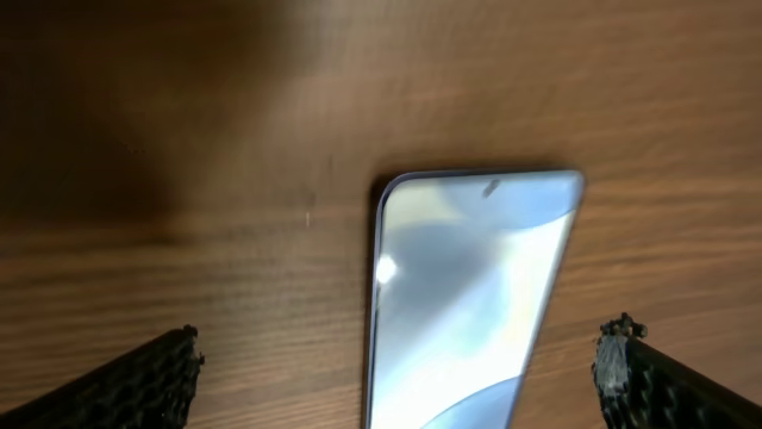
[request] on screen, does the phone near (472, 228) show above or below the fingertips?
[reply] above
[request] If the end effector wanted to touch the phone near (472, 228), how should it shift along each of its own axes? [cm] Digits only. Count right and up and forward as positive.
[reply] 3.1, 1.0, 4.6
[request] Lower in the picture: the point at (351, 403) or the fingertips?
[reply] the point at (351, 403)
